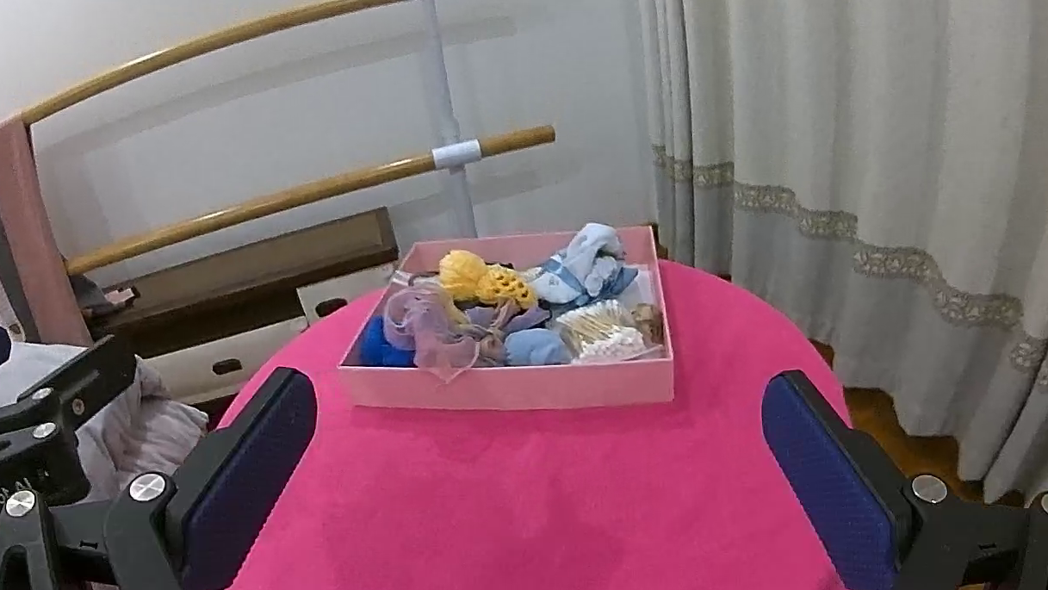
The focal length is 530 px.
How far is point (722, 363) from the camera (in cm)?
45.0
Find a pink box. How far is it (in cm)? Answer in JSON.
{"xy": [639, 381], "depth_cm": 40.8}
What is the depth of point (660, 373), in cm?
40.4
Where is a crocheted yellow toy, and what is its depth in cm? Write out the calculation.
Position in the image: (462, 271)
Opposite edges: (438, 272), (529, 285)
Size in pixels = √((529 − 438)² + (285 − 272)²) = 92 px
Physical size ≈ 9.1 cm
Depth = focal length × physical size / size in pixels = 530 × 9.1 / 92 = 52.4 cm
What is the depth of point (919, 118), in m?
0.868
